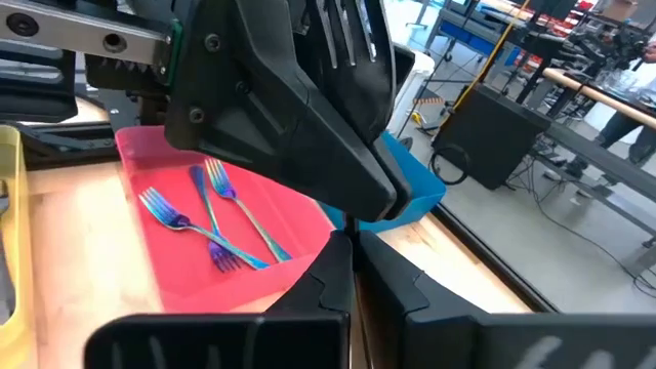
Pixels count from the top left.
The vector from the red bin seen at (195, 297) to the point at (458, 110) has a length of two hundred forty-one centimetres.
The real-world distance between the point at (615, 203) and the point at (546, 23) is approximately one hundred forty-two centimetres.
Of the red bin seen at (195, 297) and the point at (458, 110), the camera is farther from the point at (458, 110).
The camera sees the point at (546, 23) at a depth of two hundred forty-seven centimetres.
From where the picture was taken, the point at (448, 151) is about two hundred forty-four centimetres away.
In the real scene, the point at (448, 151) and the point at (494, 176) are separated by thirty-seven centimetres, point to point.
